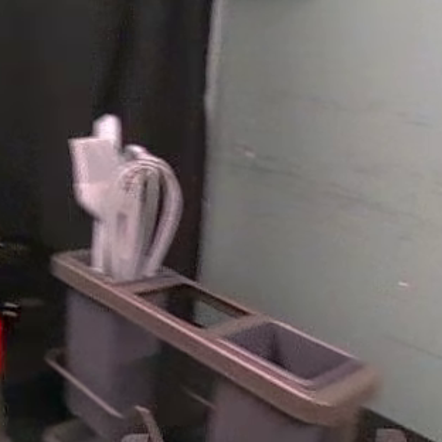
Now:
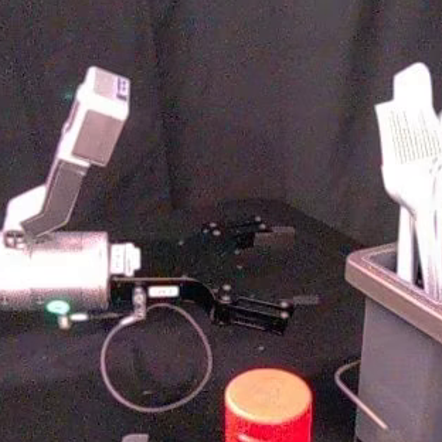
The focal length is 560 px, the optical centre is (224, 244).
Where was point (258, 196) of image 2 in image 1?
[10, 233]
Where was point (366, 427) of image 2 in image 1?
[72, 395]
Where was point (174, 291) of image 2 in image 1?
out of view
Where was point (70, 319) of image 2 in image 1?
out of view
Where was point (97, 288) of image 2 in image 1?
out of view
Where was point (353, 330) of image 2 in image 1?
hidden
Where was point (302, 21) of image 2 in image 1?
[53, 78]
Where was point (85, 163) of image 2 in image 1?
out of view
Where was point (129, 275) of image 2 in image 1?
out of view
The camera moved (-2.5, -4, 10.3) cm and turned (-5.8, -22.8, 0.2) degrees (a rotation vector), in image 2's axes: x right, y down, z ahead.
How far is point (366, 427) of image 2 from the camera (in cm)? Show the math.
Match in image 1: (72, 395)
Lens distortion: small
Without the rotation = (72, 395) rotated by (5.8, 22.8, -0.2) degrees = (300, 332)
Disparity in y = 332 - 427 = -95 px
Pixels from centre = 332 - 244 = 88 px
Depth = (focal length * move down - pixels from centre * move ahead) / disparity = (560 * (-4) - 88 * 10.3) / (-95) = (-2240 - 906.4) / (-95) = -3146.4 / (-95) = 33.1 cm
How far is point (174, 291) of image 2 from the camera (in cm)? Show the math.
Match in image 1: out of view, so can't triangulate
Depth by eye: about 40.5 cm
